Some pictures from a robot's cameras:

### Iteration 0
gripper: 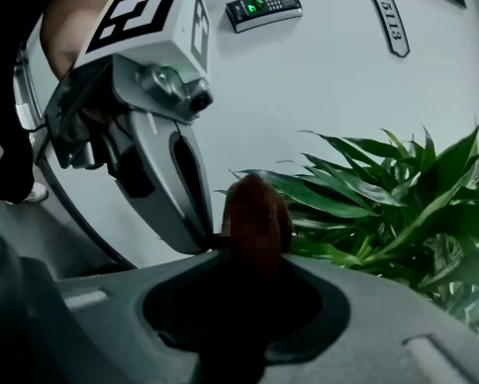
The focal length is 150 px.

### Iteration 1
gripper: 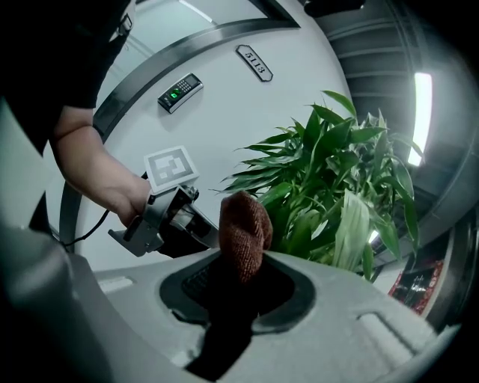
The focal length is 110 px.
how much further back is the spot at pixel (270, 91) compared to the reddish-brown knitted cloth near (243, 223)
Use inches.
16.3 in.

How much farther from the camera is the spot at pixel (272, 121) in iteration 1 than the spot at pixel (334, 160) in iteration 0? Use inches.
5.4 in.

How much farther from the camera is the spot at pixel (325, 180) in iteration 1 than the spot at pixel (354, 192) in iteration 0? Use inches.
5.0 in.

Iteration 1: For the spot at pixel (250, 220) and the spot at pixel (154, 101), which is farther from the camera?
The spot at pixel (154, 101).

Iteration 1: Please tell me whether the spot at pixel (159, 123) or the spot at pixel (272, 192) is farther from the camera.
The spot at pixel (159, 123).

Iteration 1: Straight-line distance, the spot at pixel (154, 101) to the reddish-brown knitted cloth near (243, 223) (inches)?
22.8 in.

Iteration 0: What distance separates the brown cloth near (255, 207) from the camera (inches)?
3.7 in.

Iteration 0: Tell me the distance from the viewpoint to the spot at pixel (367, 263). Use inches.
6.5 in.

